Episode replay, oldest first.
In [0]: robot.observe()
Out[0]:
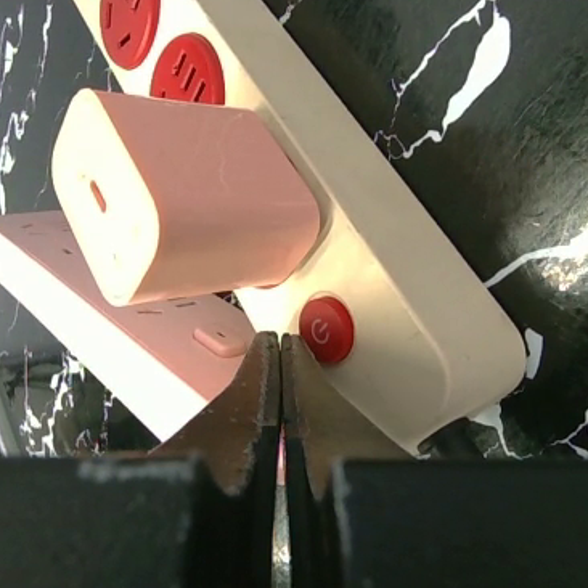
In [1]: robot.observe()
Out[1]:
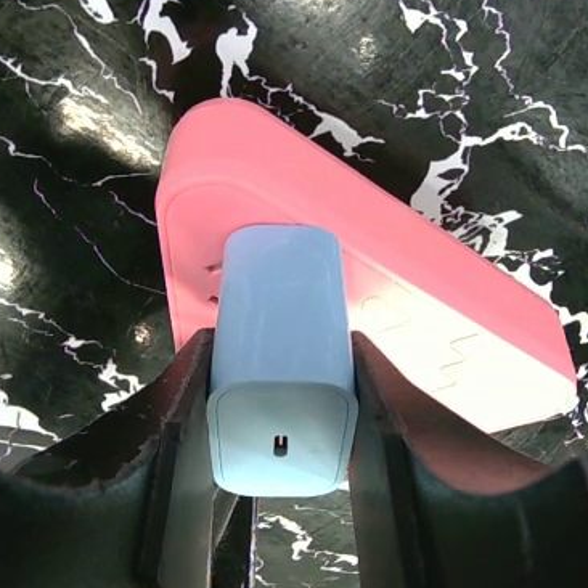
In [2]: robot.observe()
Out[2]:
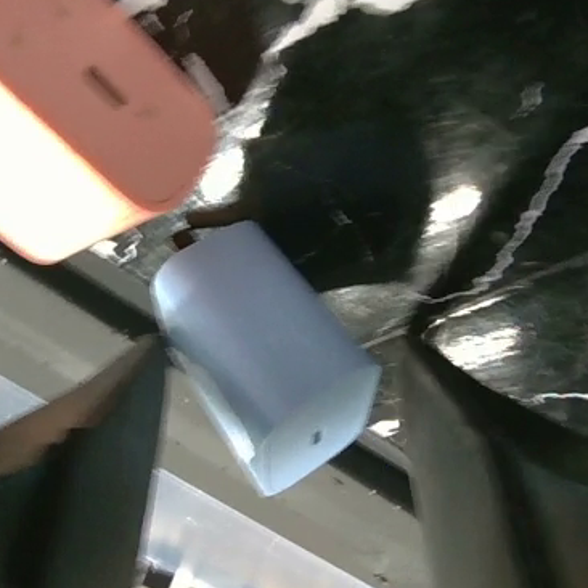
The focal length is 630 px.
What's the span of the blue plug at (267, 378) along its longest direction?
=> 5.9cm.
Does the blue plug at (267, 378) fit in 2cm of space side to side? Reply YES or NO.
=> NO.
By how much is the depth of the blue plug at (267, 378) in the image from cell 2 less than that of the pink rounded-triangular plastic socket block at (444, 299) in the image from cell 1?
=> 2.9cm.
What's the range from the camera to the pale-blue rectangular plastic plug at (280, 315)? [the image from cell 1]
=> 12.2cm.
